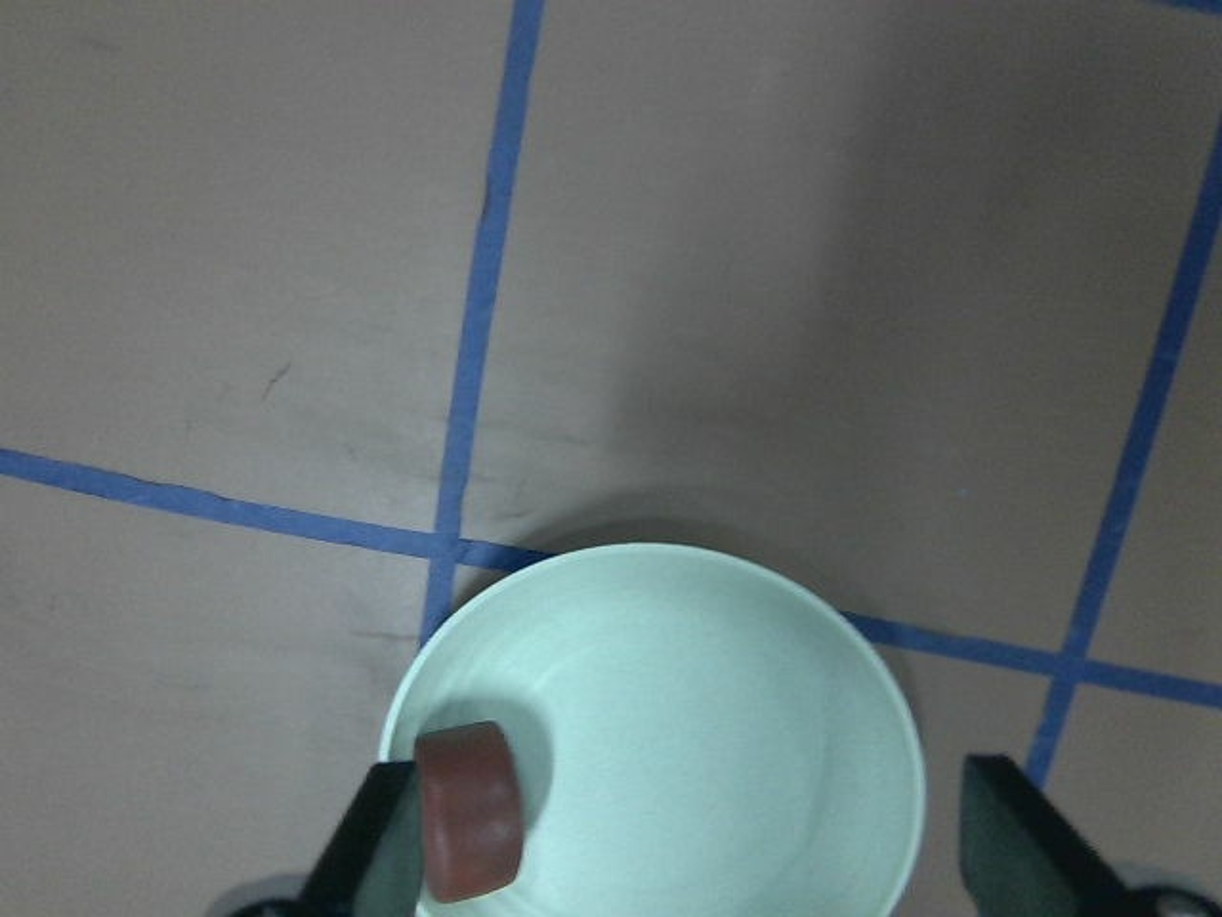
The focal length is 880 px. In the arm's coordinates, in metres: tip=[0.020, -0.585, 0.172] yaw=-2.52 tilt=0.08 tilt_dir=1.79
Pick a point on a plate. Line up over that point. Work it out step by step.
Plate: at (715, 744)
Where the gripper would land: (665, 552)
Gap right in the picture ≈ 0.019 m
Gap up in the picture ≈ -0.083 m
Picture right, in the arm's axes = (cos(yaw), sin(yaw)) = (cos(-2.52), sin(-2.52)) = (-0.813, -0.582)
Picture up, in the arm's axes = (-sin(yaw), cos(yaw)) = (0.582, -0.813)
Move = gap right × picture right + gap up × picture up = 0.019 × (-0.813, -0.582) + (-0.083) × (0.582, -0.813) = (-0.064, 0.056) m
Goal = tip + move = (0.020, -0.585) + (-0.064, 0.056) = (-0.044, -0.529) m
Length of the move = √((-0.064)² + 0.056²) = 0.085 m
Lined up before moving (within 0.02 m)? 0.085 ≥ 0.02, so no
